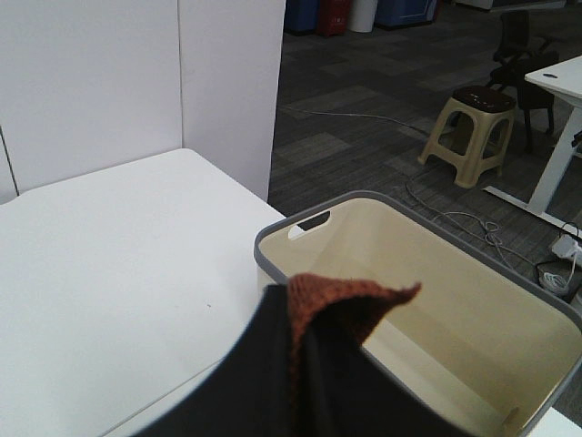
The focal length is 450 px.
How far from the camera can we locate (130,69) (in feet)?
3.332

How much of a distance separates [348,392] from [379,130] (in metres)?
3.199

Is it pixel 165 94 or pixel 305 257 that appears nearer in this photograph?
pixel 305 257

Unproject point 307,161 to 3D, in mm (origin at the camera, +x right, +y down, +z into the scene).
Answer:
(111, -223, 2708)

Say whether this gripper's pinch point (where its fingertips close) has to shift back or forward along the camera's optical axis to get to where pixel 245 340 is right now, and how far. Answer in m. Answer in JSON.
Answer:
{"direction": "back", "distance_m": 0.033}

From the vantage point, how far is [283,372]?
0.260 ft

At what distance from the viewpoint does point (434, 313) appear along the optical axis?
66.9cm

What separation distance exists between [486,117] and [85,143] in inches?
82.18

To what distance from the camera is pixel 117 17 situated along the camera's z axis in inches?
37.04

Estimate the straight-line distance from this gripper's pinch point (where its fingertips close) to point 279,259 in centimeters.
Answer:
52.3

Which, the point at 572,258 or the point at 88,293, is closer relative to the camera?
the point at 88,293

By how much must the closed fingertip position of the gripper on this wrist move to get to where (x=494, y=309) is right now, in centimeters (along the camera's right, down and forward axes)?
(26.8, 11.4, 47.2)

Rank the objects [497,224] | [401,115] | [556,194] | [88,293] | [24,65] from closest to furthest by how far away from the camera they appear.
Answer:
1. [88,293]
2. [24,65]
3. [497,224]
4. [556,194]
5. [401,115]

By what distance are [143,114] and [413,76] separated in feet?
11.732

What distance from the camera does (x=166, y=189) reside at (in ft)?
3.364

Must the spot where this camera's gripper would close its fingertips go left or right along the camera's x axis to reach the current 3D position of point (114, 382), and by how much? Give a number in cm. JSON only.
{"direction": "left", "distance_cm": 24.0}

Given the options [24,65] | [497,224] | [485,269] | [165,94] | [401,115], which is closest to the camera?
[485,269]

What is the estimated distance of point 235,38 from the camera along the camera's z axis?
3.920 feet

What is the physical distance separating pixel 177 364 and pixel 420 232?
1.311 feet

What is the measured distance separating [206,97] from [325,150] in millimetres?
1693

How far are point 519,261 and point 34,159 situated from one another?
2.000m

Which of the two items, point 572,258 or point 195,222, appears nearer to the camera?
point 195,222

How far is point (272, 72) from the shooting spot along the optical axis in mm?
1381

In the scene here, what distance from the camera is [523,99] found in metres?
2.711

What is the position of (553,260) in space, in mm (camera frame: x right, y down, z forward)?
(1236, 292, 2123)

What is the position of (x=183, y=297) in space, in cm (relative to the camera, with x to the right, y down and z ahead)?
(-17.9, 16.6, 75.9)

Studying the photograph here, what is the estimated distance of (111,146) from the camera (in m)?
1.065
